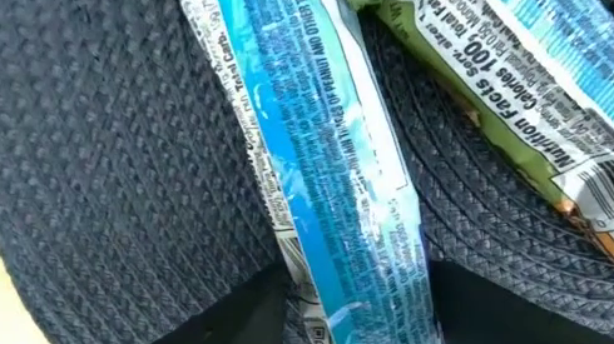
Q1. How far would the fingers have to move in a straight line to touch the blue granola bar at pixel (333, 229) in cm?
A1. Approximately 3.2 cm.

